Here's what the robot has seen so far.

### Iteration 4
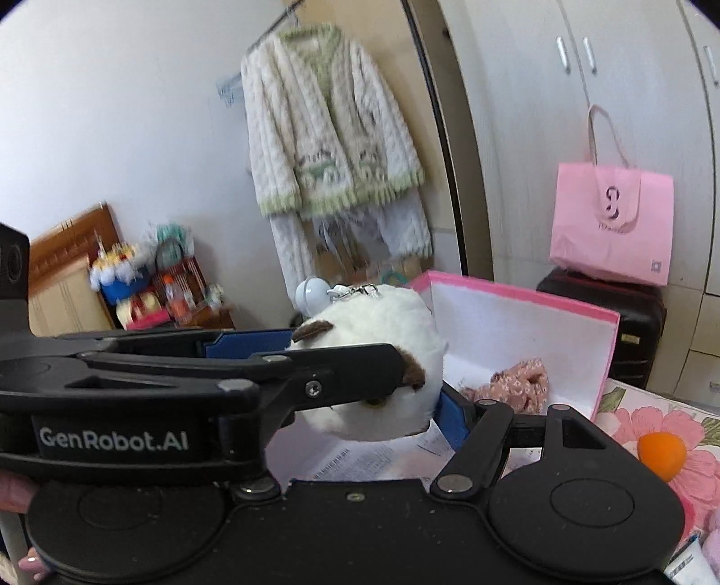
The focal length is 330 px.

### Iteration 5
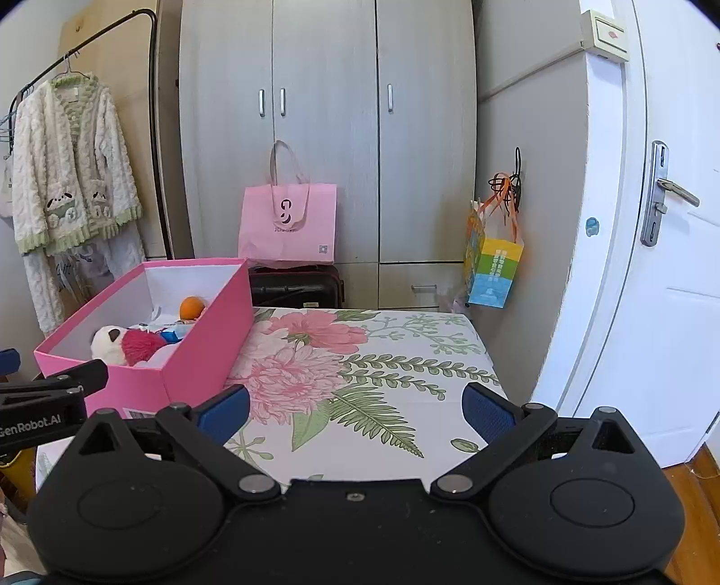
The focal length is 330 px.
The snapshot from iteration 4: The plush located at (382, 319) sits 12.8 centimetres from the camera.
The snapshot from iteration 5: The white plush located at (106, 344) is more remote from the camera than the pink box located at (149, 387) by 9.7 centimetres.
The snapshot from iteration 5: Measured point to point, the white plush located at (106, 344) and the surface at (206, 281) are 20.0 centimetres apart.
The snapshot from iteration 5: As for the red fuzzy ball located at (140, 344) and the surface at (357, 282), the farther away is the surface at (357, 282).
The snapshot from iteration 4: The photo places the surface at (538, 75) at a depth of 60.1 centimetres.
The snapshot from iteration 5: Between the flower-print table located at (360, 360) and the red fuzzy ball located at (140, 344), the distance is 29.0 centimetres.
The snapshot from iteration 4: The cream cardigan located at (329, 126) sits 90.3 centimetres from the camera.
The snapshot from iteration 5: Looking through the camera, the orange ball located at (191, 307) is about 49.8 centimetres away.
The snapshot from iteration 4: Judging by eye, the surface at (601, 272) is 62.4 centimetres from the camera.
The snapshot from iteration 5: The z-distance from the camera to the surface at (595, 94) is 38.5 centimetres.
